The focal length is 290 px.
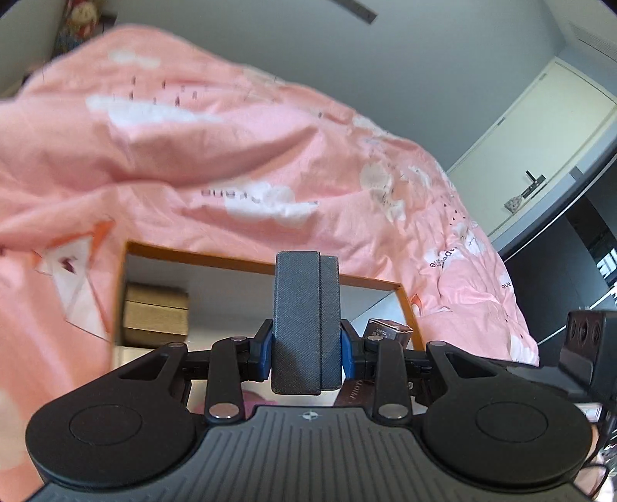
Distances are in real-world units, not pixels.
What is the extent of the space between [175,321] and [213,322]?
0.254ft

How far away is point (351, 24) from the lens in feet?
4.37

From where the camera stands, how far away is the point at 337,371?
126mm

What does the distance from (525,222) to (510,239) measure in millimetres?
182

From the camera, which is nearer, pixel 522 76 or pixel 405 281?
pixel 405 281

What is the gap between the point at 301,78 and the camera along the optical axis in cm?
159.7

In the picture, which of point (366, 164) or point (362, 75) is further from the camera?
point (362, 75)

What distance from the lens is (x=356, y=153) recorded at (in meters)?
0.54

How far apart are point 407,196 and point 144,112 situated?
0.75 m

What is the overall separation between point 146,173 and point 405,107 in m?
2.06

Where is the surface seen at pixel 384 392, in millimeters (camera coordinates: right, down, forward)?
(20, 35, 69)

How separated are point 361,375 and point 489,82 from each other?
2559 millimetres

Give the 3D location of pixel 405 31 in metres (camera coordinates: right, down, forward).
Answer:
(0.620, -1.492, 1.373)

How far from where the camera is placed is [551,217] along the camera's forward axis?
1.57 m

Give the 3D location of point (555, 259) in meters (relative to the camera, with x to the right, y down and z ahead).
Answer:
(1.759, -0.008, 1.519)

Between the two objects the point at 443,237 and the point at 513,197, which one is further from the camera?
the point at 513,197

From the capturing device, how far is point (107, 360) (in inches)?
7.71

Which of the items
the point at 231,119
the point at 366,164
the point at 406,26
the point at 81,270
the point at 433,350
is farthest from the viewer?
the point at 406,26

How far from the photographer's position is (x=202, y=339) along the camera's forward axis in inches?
11.18

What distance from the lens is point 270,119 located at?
43.9 cm

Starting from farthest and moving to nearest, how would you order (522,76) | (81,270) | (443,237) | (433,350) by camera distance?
(522,76), (443,237), (81,270), (433,350)

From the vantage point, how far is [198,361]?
0.09 meters

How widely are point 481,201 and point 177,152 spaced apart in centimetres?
237.5
